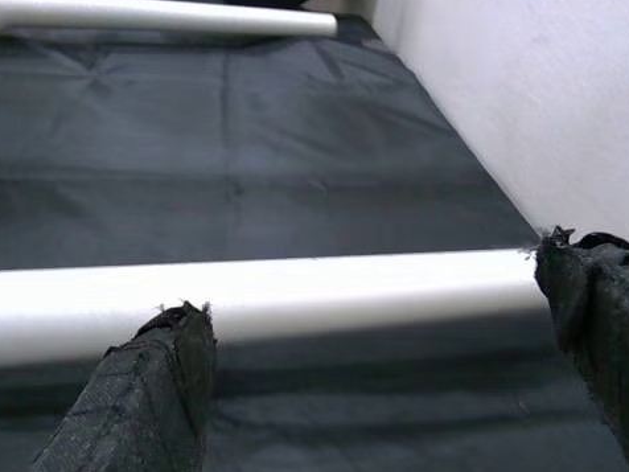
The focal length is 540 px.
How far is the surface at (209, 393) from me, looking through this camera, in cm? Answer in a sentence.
In camera coordinates, the surface at (209, 393) has a depth of 9.4 cm.
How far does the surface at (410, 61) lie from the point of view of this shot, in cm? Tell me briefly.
The scene depth at the surface at (410, 61) is 79.3 cm.
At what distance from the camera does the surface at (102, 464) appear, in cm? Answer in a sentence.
Seen from the camera, the surface at (102, 464) lies at a depth of 6.4 cm.
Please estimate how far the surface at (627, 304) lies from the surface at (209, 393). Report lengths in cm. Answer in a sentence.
The distance separating the surface at (627, 304) and the surface at (209, 393) is roughly 6.9 cm.
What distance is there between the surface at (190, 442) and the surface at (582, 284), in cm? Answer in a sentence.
As the crow flies, the surface at (190, 442) to the surface at (582, 284) is 6.7 cm.
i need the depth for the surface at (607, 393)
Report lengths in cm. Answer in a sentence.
Seen from the camera, the surface at (607, 393) lies at a depth of 7.8 cm.
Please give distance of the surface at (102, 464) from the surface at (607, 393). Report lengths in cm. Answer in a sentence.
Going straight from the surface at (102, 464) to the surface at (607, 393) covers 7.1 cm.
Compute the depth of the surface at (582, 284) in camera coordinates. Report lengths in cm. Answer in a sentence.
The z-distance from the camera to the surface at (582, 284) is 8.3 cm.
